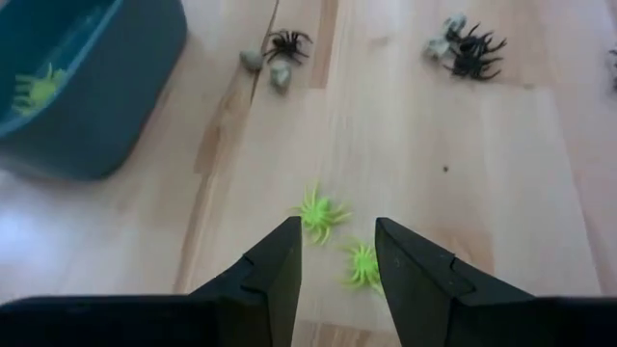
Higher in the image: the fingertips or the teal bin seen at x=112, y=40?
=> The teal bin seen at x=112, y=40
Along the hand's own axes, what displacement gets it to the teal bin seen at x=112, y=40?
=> Left by 103 mm, up by 66 mm, forward by 59 mm
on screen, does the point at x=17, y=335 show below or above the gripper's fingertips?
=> Below
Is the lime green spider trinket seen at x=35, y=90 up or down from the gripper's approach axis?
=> Up
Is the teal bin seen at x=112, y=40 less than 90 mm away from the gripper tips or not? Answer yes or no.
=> No
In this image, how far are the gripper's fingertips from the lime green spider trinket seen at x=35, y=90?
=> Roughly 210 mm
